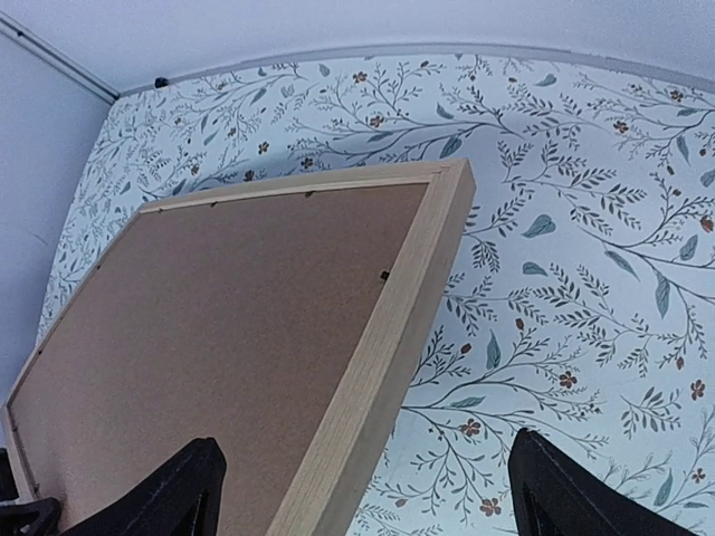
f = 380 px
Current distance from fingertips to the wooden strip @ (324, 496)? Answer in centimeters. Round it. Just the number.
Answer:
4
